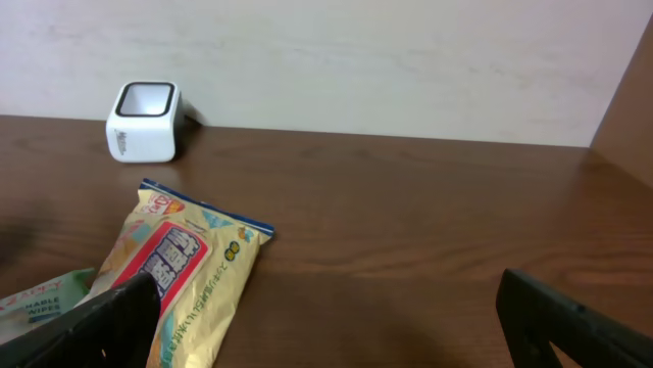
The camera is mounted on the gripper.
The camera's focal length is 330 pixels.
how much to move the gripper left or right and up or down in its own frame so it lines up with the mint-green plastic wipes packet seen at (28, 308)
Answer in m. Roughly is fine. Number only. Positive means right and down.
-0.21, 0.10

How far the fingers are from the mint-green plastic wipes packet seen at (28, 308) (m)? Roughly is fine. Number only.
0.25

